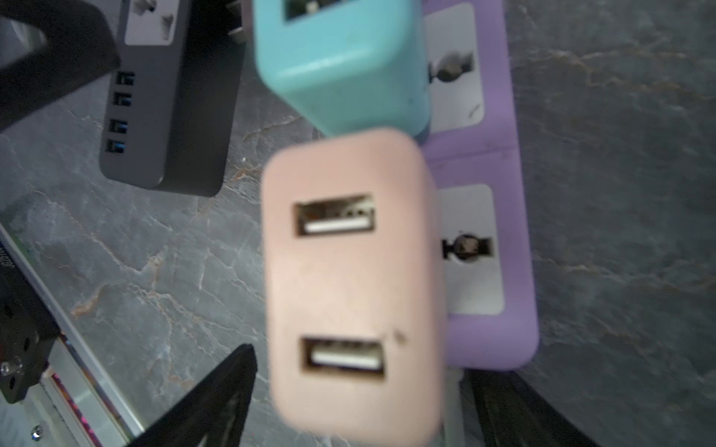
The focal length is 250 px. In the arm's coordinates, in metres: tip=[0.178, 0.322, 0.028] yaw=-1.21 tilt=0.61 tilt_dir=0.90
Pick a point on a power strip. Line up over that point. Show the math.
Power strip: at (175, 81)
Where the gripper would land: (372, 338)
Offset right in the image: about -0.082 m
Offset up in the image: about 0.107 m
Image right, in the arm's axes = (cos(yaw), sin(yaw)) = (cos(-1.21), sin(-1.21)) = (0.353, -0.936)
Image up, in the arm's axes = (-sin(yaw), cos(yaw)) = (0.936, 0.353)
Move = offset right * image right + offset up * image up = -0.082 * (0.353, -0.936) + 0.107 * (0.936, 0.353) = (0.071, 0.115) m
Target = tip + move = (0.178, 0.322) + (0.071, 0.115) = (0.249, 0.437) m
Distance to move = sqrt(0.071^2 + 0.115^2) = 0.135 m
Lined up already (within 0.02 m)? 0.135 >= 0.02, so no
